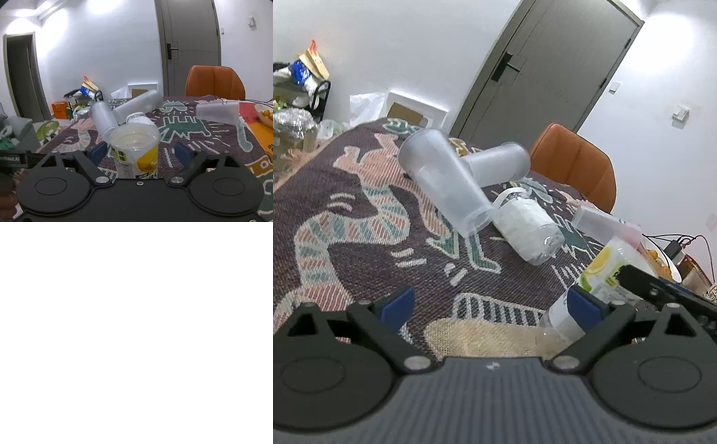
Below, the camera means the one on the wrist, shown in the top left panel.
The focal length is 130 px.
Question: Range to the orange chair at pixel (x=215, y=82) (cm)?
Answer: 78.2 cm

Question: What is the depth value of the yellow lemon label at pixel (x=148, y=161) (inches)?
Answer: 5.6 in

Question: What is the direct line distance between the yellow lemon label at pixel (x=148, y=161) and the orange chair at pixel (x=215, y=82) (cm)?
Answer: 87.7 cm

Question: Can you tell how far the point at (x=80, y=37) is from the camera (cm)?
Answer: 166.6 cm

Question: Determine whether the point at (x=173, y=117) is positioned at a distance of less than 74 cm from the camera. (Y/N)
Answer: Y

